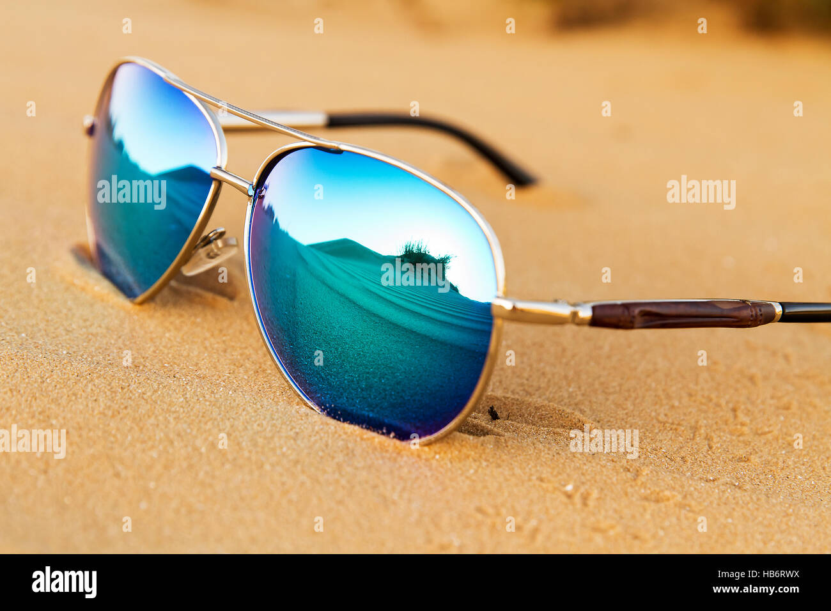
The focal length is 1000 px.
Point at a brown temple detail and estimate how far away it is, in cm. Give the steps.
Pixel: (683, 314)
Edge pixels: (592, 316), (775, 312)
Span in pixels = √((775 − 592)² + (316 − 312)²) = 183 px
True span ≈ 2.9 cm
Depth = focal length × true span ÷ span in pixels = 1000 × 2.9 ÷ 183 = 15.8 cm
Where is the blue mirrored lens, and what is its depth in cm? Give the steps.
Pixel: (370, 290)
Edge pixels: (293, 151), (445, 425)
Span in pixels = √((445 − 293)² + (425 − 151)²) = 313 px
True span ≈ 5.4 cm
Depth = focal length × true span ÷ span in pixels = 1000 × 5.4 ÷ 313 = 17.3 cm
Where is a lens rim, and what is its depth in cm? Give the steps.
Pixel: (440, 187)
Edge pixels: (265, 160), (489, 379)
Span in pixels = √((489 − 265)² + (379 − 160)²) = 313 px
True span ≈ 5.0 cm
Depth = focal length × true span ÷ span in pixels = 1000 × 5.0 ÷ 313 = 16.0 cm
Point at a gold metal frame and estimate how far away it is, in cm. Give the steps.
Pixel: (250, 193)
Edge pixels: (107, 77), (496, 346)
Span in pixels = √((496 − 107)² + (346 − 77)²) = 473 px
True span ≈ 8.8 cm
Depth = focal length × true span ÷ span in pixels = 1000 × 8.8 ÷ 473 = 18.6 cm
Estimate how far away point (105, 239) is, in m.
0.225
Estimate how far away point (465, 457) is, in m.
0.166
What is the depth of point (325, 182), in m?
0.176
